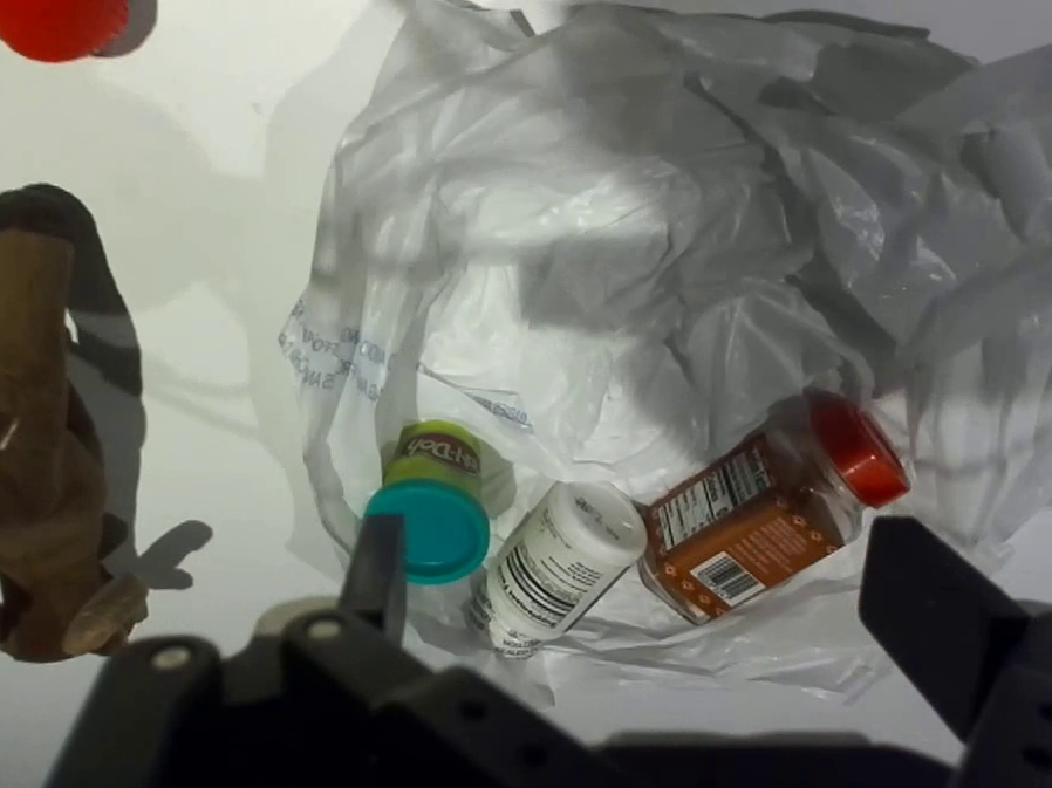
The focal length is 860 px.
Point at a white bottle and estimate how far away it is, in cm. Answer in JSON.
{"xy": [573, 548], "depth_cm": 35.1}
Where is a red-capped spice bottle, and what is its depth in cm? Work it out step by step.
Position in the image: (750, 522)
Edge pixels: (655, 593), (880, 428)
Apparent size = sqrt((880 - 655)^2 + (593 - 428)^2) = 279 px
Actual size: about 11.1 cm
Distance = focal length * actual size / apparent size = 860 * 11.1 / 279 = 34.2 cm
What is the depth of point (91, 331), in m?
0.35
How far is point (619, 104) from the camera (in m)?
0.28
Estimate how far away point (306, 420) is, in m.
0.30
